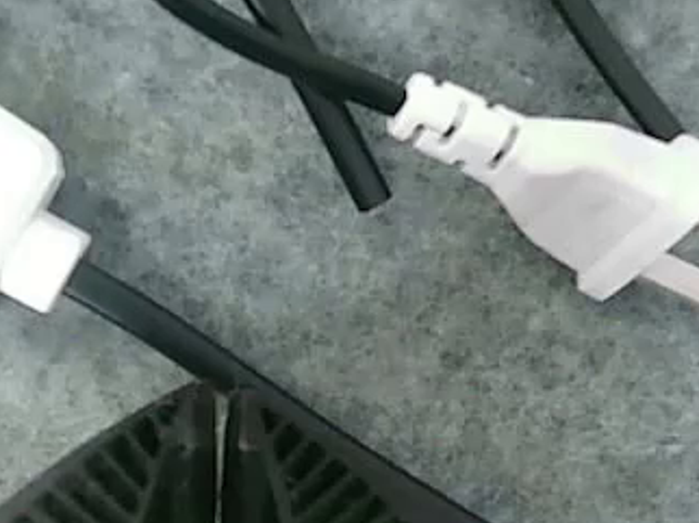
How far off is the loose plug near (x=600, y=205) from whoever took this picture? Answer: ~12.5 cm
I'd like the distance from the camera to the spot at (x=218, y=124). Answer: ~13.9 cm
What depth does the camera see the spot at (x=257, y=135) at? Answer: ~13.9 cm
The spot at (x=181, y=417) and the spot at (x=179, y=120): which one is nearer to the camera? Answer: The spot at (x=181, y=417)
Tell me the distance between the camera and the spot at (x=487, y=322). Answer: ~14.2 cm
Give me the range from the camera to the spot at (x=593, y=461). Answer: ~14.2 cm
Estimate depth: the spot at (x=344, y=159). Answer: ~13.4 cm
